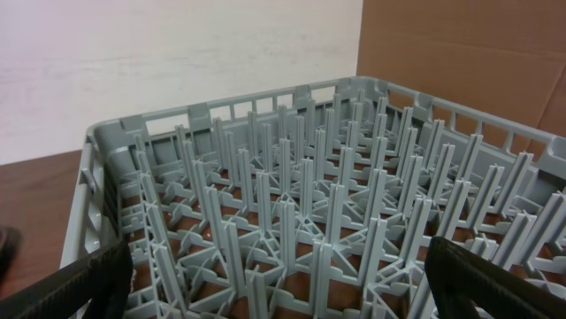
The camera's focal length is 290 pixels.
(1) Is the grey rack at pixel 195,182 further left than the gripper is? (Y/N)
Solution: Y
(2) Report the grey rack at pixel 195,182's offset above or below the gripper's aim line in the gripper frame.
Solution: You'd move 106 mm down.
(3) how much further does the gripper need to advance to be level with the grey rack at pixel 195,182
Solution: 243 mm in the pointing direction.
